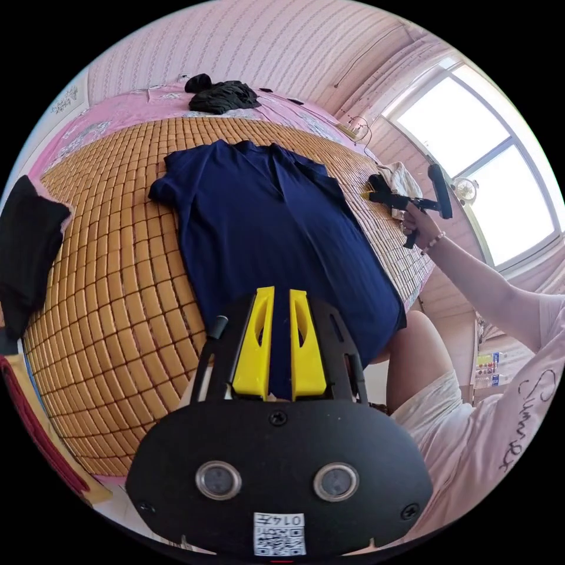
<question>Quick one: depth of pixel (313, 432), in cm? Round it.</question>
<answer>4</answer>
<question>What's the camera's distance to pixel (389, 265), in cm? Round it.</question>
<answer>43</answer>
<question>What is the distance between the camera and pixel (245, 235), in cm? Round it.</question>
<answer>25</answer>
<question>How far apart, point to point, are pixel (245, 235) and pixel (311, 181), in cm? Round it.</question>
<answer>28</answer>
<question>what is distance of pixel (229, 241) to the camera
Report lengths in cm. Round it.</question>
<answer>24</answer>
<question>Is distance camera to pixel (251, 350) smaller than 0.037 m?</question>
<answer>nope</answer>
